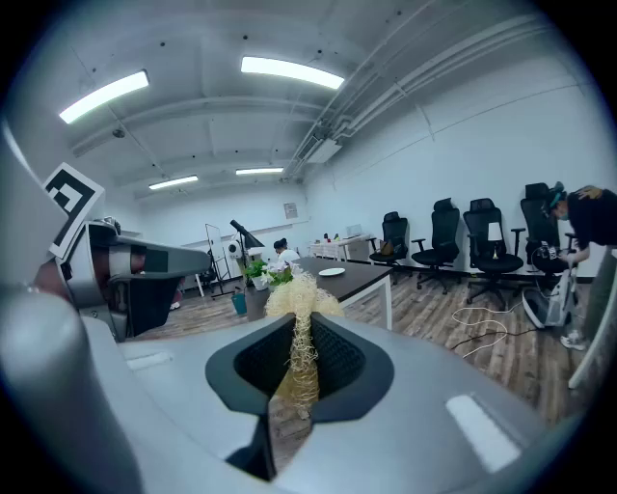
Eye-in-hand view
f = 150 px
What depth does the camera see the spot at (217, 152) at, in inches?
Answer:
In this image, the depth of the spot at (217, 152) is roughly 111.0 in.
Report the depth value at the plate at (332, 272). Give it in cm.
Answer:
The plate at (332, 272) has a depth from the camera of 92.0 cm.
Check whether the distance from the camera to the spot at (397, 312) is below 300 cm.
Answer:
yes
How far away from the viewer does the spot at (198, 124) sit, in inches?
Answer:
Looking through the camera, the spot at (198, 124) is about 72.5 in away.
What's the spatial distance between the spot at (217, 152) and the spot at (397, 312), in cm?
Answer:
The spot at (217, 152) and the spot at (397, 312) sit about 446.0 cm from each other.
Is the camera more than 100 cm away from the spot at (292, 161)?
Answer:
yes
